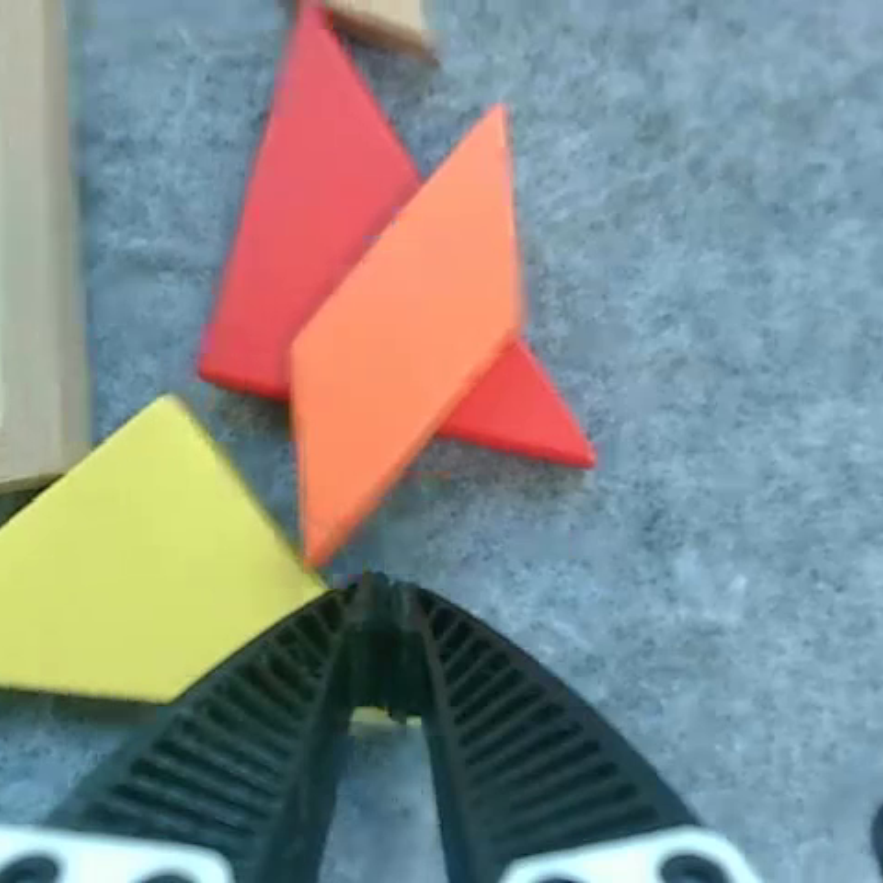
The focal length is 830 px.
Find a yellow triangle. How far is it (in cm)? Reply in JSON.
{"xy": [111, 589], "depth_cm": 13.4}
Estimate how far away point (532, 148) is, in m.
0.149
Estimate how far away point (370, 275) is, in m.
0.130
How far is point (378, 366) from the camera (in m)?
0.127
